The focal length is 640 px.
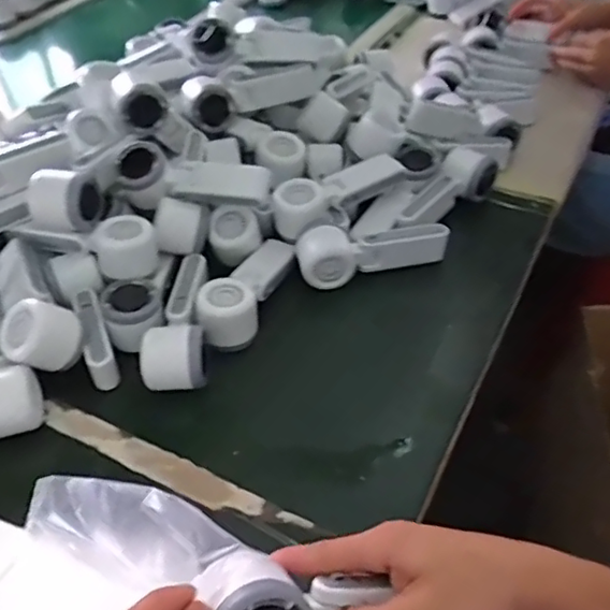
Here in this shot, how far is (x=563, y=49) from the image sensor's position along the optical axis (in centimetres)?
99.8

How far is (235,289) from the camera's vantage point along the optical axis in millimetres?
627

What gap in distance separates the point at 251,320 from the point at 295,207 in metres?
0.152

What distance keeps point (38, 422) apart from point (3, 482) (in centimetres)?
6.2

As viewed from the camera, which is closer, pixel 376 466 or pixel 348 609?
pixel 348 609

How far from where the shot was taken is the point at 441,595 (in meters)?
0.342

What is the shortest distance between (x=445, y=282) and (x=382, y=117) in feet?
0.683

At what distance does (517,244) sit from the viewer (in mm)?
774

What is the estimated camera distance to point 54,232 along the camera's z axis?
0.640 metres

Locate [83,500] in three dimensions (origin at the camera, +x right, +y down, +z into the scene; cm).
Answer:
(-13.6, 12.0, 39.3)

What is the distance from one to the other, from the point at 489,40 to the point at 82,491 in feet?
3.062

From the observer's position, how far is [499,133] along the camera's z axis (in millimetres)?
826

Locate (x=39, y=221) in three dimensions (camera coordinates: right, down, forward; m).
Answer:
(-0.263, -0.082, 0.633)

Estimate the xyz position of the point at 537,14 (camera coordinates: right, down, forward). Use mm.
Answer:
(380, -475, 1045)

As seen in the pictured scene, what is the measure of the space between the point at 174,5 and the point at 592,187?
1120 mm

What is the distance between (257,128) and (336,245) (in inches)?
8.05

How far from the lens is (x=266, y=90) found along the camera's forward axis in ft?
2.720

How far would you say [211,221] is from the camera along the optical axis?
69.9cm

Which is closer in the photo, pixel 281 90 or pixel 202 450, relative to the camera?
pixel 202 450

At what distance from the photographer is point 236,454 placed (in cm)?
55.1

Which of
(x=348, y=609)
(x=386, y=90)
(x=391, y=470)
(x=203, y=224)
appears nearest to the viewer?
(x=348, y=609)

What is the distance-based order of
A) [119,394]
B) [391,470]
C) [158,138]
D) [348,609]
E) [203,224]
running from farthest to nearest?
[158,138]
[203,224]
[119,394]
[391,470]
[348,609]

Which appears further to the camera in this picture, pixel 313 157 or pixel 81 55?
pixel 81 55
